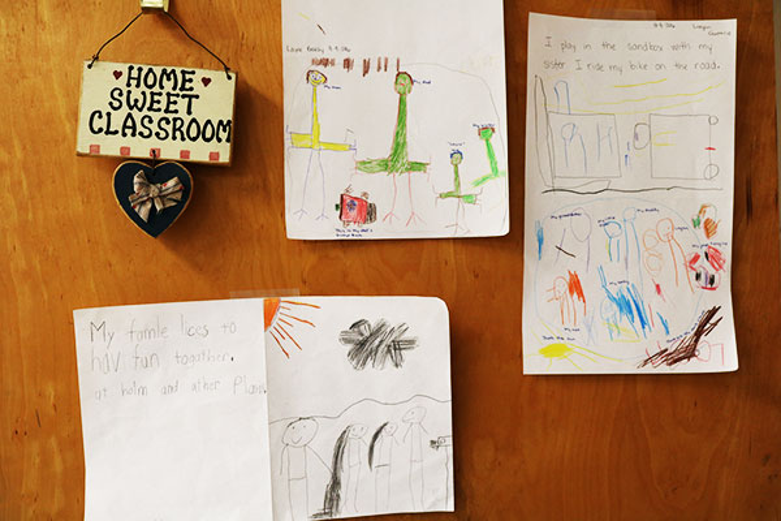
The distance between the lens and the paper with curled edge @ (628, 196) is 0.968m.
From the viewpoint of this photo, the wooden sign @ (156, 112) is 0.897m away.
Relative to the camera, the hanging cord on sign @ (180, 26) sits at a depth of 0.921m.
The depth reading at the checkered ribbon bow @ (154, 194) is 0.896m.
